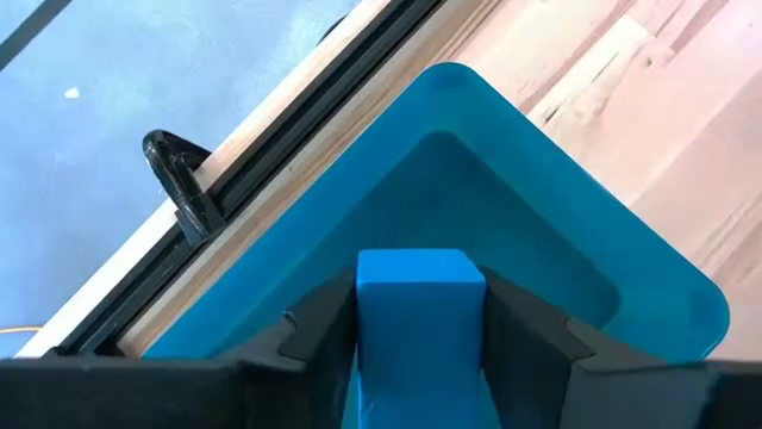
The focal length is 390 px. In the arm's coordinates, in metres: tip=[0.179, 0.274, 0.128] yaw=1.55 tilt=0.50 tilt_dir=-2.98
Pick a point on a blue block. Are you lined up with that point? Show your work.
Blue block: at (419, 312)
Where the gripper would land: (419, 285)
Error right in the picture ~ 0.000 m
Error up in the picture ~ -0.006 m
Picture right, in the arm's axes = (cos(yaw), sin(yaw)) = (cos(1.55), sin(1.55)) = (0.021, 1.000)
Picture up, in the arm's axes = (-sin(yaw), cos(yaw)) = (-1.000, 0.021)
Move = error right * picture right + error up * picture up = 0.000 * (0.021, 1.000) + (-0.006) * (-1.000, 0.021) = (0.006, 0.000) m
Goal = tip + move = (0.179, 0.274) + (0.006, 0.000) = (0.185, 0.274) m
Distance to move = sqrt(0.006**2 + 0.000**2) = 0.006 m
Lined up (within 0.02 m)? 0.006 < 0.02, so yes
